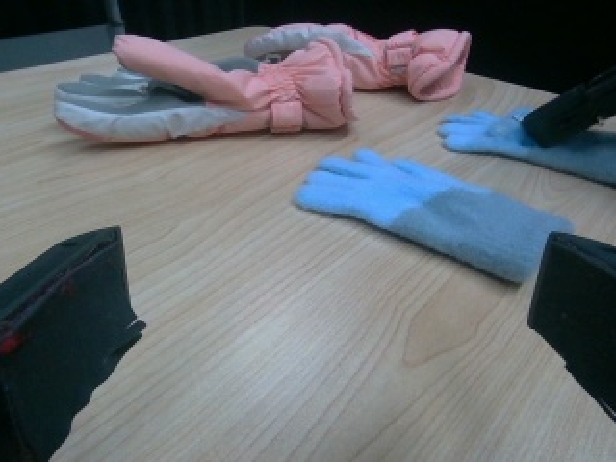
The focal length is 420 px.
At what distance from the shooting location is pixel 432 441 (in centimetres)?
13.1

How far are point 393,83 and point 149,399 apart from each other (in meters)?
0.336

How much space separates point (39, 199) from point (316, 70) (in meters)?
0.195

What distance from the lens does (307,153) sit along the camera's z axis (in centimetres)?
28.7

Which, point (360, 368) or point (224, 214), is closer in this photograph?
point (360, 368)

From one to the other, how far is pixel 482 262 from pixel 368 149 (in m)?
0.131

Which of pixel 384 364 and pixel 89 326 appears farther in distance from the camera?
pixel 384 364

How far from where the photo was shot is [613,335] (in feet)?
0.238

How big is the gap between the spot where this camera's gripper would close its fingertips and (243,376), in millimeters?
60

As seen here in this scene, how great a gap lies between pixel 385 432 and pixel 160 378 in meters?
0.077

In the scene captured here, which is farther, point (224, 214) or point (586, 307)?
point (224, 214)

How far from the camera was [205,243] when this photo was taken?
0.203 metres

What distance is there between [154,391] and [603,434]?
146mm

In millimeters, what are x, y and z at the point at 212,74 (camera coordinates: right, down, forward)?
(-62, -102, 269)

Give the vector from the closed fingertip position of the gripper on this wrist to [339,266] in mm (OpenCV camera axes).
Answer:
(10, 9, 81)

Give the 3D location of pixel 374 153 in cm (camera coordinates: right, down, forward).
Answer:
(4.2, -5.0, 27.0)

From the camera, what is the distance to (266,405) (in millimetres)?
137

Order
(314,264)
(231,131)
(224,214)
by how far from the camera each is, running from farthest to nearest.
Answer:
(231,131) > (224,214) > (314,264)

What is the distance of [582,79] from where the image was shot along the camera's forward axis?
0.449 m

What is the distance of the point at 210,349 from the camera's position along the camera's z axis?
0.153 m

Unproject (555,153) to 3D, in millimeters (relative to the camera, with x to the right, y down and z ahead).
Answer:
(164, -52, 283)

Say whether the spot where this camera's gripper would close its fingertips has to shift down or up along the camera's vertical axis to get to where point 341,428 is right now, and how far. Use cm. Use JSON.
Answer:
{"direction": "down", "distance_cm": 5.5}

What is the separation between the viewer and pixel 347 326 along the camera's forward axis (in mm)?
166

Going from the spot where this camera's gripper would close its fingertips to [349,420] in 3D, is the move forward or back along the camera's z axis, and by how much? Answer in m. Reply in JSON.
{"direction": "forward", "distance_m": 0.021}

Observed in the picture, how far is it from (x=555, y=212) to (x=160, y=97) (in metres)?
0.256

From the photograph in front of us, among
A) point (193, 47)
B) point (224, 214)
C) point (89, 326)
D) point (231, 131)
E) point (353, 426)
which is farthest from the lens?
point (193, 47)

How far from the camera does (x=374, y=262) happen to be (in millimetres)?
198
